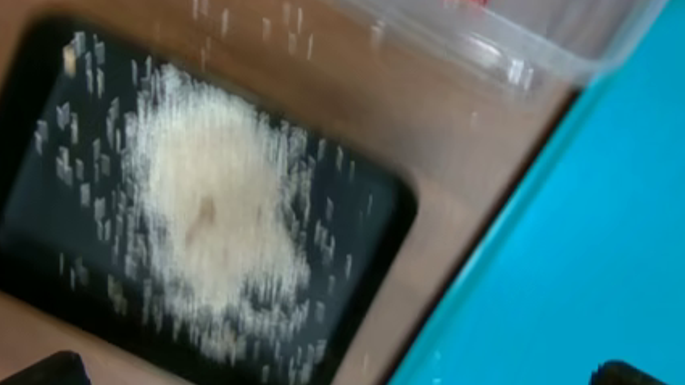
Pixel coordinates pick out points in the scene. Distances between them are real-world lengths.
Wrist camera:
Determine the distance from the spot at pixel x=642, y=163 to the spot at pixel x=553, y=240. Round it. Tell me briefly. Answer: That's roughly 8 centimetres.
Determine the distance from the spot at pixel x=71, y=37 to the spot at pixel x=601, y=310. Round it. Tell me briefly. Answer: That's roughly 41 centimetres.
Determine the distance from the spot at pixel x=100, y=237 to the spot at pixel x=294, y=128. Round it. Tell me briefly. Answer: That's roughly 16 centimetres.
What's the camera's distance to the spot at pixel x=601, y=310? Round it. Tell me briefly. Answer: Roughly 36 centimetres.
